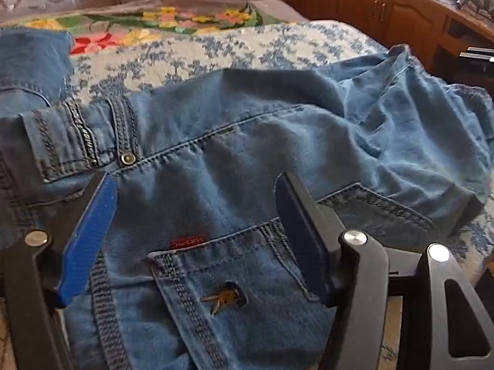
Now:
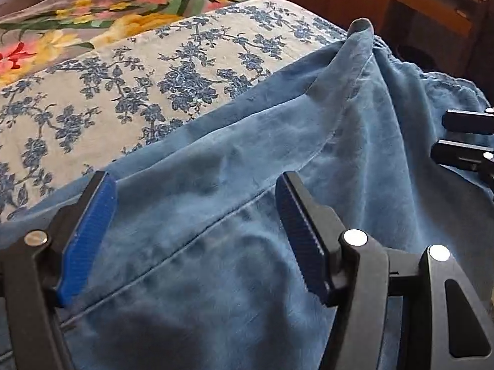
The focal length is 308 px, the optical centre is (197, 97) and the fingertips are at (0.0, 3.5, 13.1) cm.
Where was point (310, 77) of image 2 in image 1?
[359, 70]
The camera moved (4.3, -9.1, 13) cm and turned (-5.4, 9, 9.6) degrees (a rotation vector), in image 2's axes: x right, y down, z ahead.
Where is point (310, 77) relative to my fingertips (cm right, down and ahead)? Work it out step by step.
In image 1: (359, 70)
Lens distortion: too large to triangulate
Estimated depth ≈ 27.3 cm
Right of the camera ≈ 10.6 cm
Down from the camera ≈ -1.9 cm
Offset = (right, down, depth) - fingertips = (10.6, -1.9, 27.3) - (0.0, 3.5, 13.1) = (10.6, -5.4, 14.2) cm
If I closed now, would that point be between the fingertips? no
